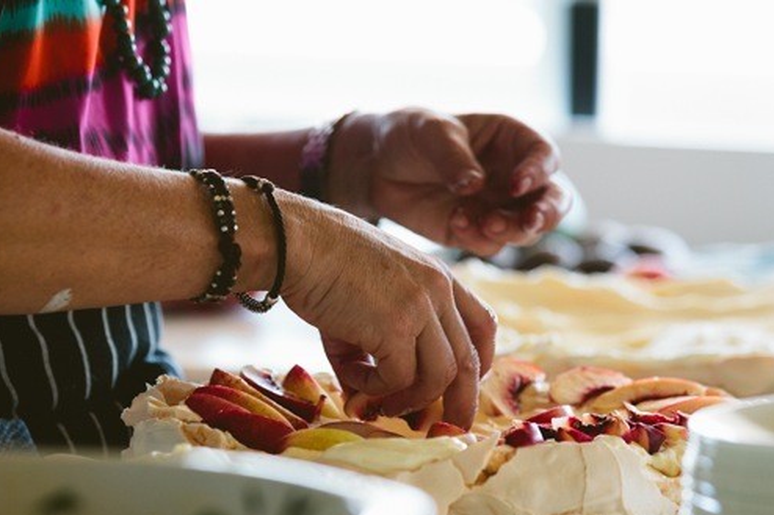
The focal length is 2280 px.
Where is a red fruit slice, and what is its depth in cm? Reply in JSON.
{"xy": [240, 423], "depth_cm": 113.2}
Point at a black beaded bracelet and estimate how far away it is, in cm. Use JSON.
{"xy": [281, 249], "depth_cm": 113.3}
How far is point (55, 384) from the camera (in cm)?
135.5
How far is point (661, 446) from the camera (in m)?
1.130
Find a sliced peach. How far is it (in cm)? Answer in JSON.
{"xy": [643, 393], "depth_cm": 130.8}
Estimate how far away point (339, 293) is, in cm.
114.6
